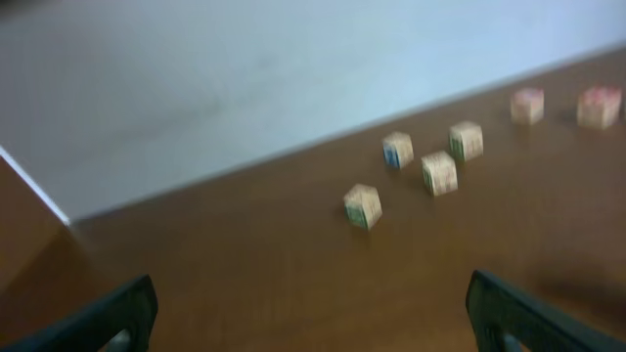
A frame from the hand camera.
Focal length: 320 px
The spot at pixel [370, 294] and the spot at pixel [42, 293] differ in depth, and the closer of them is the spot at pixel [370, 294].
